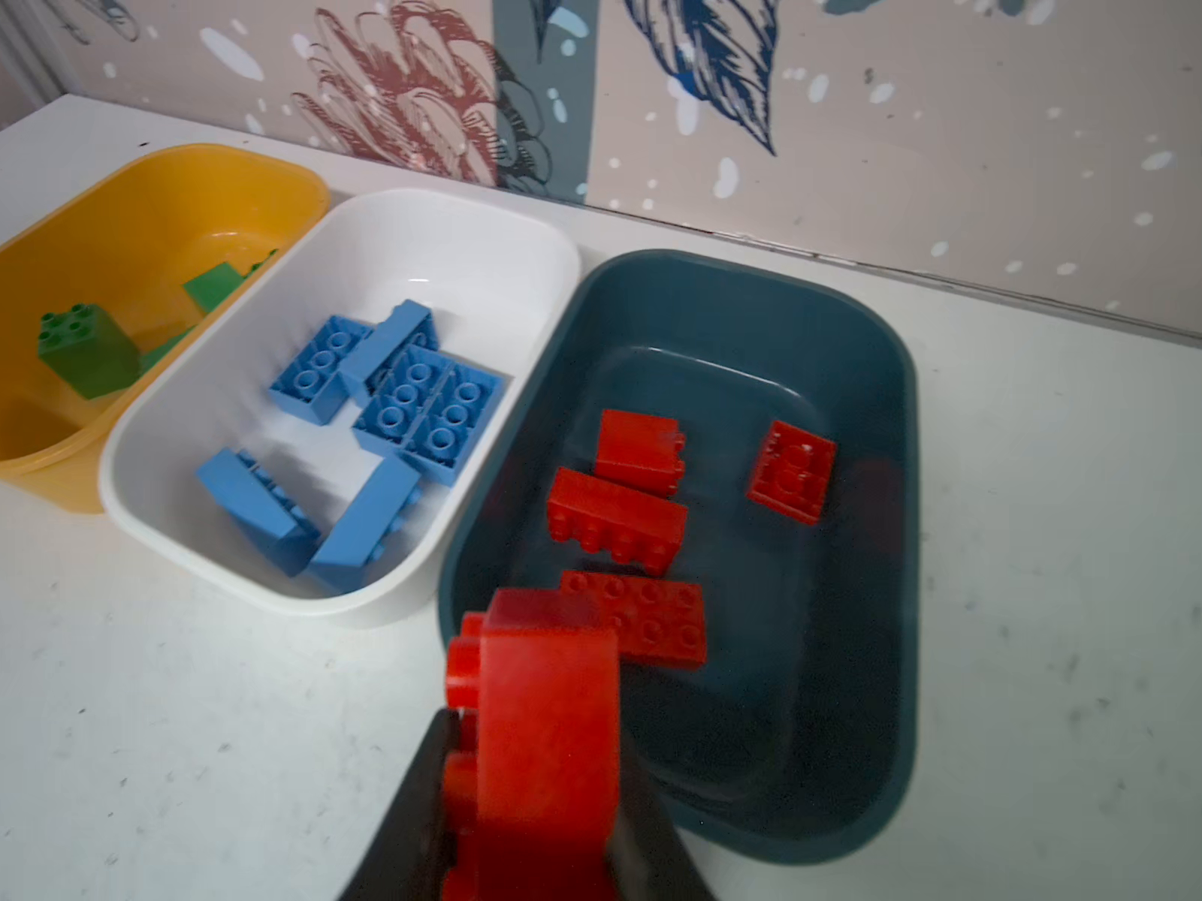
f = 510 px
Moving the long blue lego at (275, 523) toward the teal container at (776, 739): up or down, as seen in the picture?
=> down
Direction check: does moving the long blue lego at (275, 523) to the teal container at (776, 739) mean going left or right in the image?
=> right
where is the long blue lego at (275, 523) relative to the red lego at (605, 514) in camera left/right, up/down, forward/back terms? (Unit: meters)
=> left 0.154 m / down 0.004 m / forward 0.001 m
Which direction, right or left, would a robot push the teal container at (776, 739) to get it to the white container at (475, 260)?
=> left
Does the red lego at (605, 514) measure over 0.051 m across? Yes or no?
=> no
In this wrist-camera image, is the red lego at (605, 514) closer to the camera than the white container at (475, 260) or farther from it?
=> closer
